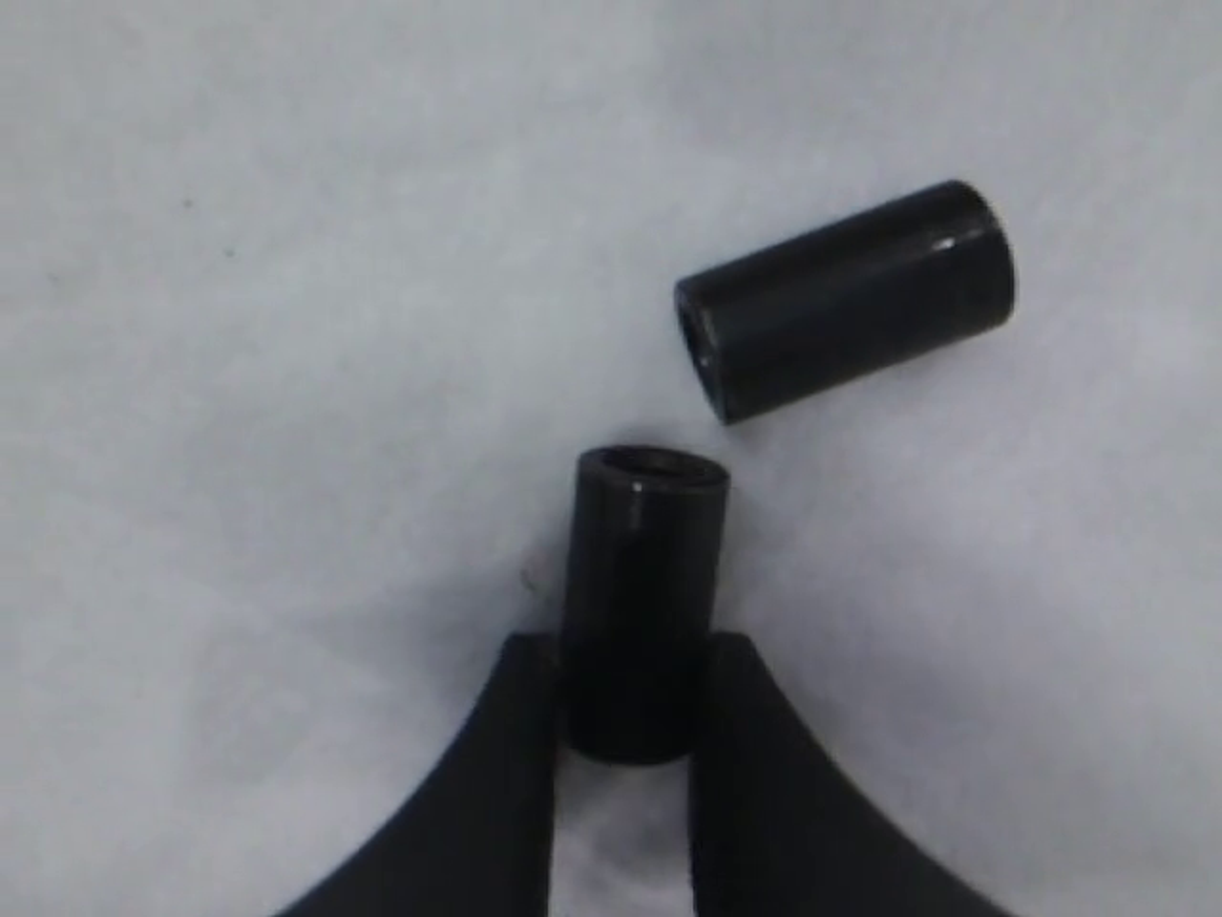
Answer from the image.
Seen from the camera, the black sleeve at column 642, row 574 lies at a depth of 10.3 cm.
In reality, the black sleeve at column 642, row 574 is 1.7 cm wide.
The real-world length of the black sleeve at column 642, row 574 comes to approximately 3.7 cm.
